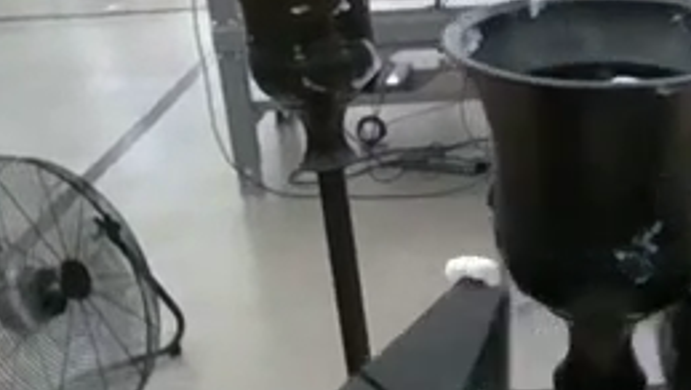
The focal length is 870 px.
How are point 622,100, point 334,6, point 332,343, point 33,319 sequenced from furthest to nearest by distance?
point 332,343
point 33,319
point 334,6
point 622,100

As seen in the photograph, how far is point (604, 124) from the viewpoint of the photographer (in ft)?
0.256

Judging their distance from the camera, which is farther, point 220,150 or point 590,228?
point 220,150

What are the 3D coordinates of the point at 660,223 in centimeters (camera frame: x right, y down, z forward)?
(3.2, 0.3, 8.4)

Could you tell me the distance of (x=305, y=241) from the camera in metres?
2.528

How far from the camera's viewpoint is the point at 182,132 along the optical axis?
135.09 inches

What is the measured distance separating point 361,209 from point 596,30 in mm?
2566

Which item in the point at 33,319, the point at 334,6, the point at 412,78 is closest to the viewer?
the point at 334,6

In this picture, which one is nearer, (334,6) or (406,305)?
(334,6)

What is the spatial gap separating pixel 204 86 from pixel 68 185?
211.7 cm

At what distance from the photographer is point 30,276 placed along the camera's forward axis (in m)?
1.762

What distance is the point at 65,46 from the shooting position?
182.53 inches

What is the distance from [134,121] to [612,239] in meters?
3.562

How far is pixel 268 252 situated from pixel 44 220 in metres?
0.797

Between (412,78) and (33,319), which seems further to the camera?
(412,78)

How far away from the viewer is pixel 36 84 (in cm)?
407.3

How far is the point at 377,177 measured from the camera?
2853mm

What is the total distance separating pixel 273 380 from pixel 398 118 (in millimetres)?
1497

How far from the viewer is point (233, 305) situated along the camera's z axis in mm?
2269

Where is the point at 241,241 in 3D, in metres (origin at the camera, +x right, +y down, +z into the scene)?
(-0.286, 0.130, 2.583)

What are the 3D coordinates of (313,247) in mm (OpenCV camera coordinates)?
(-79, 143, 2488)

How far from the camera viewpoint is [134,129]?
3481mm

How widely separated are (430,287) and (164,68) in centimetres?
235.9
